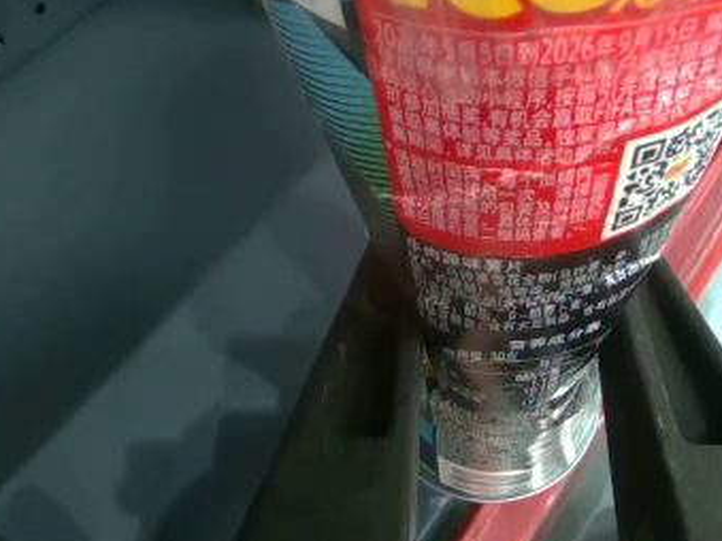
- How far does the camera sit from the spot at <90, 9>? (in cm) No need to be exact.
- 37 centimeters
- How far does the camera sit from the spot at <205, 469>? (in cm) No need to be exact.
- 25 centimeters
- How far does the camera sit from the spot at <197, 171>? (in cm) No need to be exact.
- 31 centimeters
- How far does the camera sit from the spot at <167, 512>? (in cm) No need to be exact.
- 24 centimeters
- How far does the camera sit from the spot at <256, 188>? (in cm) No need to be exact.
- 30 centimeters
